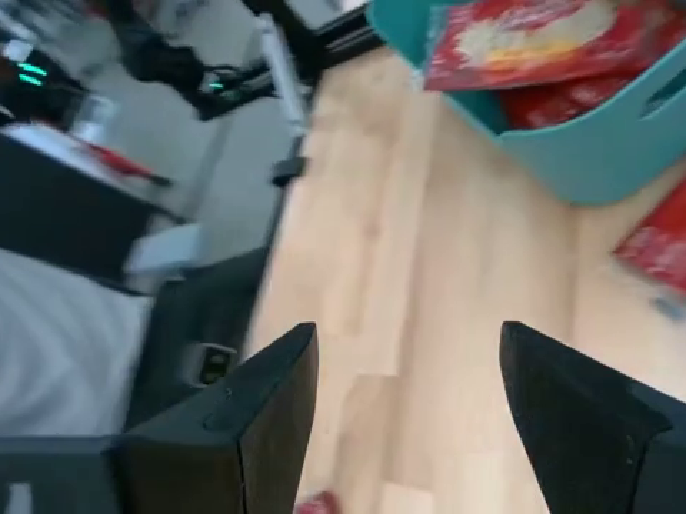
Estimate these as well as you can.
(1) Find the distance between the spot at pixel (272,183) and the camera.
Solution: Estimated at 60.0 centimetres.
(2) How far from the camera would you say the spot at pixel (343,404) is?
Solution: The camera is 39.4 centimetres from the spot at pixel (343,404).
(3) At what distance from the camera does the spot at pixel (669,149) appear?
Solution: The spot at pixel (669,149) sits about 27.1 centimetres away.
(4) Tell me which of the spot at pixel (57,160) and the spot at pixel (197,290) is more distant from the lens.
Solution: The spot at pixel (57,160).
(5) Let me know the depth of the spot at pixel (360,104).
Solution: 56.0 centimetres or so.
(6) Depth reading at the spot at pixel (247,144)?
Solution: 244.1 centimetres from the camera.
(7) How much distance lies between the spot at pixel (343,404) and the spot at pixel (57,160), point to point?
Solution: I get 255.0 centimetres.
